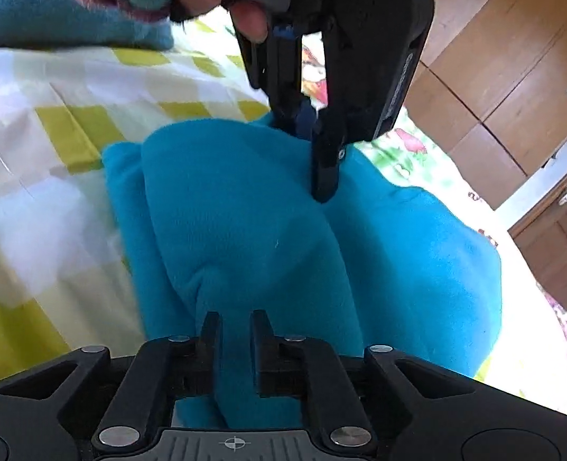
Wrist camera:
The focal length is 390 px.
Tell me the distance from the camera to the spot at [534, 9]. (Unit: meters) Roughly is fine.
about 1.57 m

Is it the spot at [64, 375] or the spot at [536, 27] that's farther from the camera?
the spot at [536, 27]

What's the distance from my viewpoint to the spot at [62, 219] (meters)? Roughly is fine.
about 0.17 m

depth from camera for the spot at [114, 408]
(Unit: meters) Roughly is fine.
about 0.06 m

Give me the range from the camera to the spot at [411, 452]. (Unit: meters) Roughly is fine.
about 0.05 m

